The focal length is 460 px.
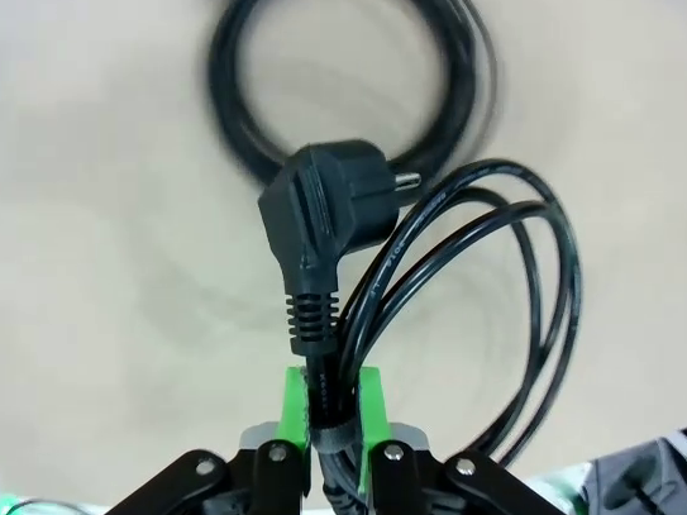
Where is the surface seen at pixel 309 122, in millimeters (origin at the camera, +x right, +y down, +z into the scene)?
(-18, -72, 234)

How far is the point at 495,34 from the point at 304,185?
0.602 feet

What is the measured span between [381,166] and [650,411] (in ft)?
1.40

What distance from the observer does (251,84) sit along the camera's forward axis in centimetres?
22.2

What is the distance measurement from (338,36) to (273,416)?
0.24 m

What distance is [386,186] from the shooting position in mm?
133

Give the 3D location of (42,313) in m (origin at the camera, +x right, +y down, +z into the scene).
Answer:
(-0.187, 0.033, 0.238)

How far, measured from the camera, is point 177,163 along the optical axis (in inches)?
8.98

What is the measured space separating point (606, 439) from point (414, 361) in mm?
249

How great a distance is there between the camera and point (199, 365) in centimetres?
26.8

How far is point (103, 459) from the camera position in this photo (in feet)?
0.92

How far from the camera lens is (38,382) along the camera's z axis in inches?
9.90

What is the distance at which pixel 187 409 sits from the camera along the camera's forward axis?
0.906 ft

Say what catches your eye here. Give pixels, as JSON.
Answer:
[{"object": "thick black cable", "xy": [534, 289]}]

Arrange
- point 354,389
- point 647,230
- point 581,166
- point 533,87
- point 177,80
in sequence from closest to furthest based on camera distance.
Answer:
1. point 354,389
2. point 177,80
3. point 533,87
4. point 581,166
5. point 647,230

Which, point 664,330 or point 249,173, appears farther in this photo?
point 664,330

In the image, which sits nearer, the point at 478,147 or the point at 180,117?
the point at 180,117

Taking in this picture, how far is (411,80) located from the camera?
23.5cm
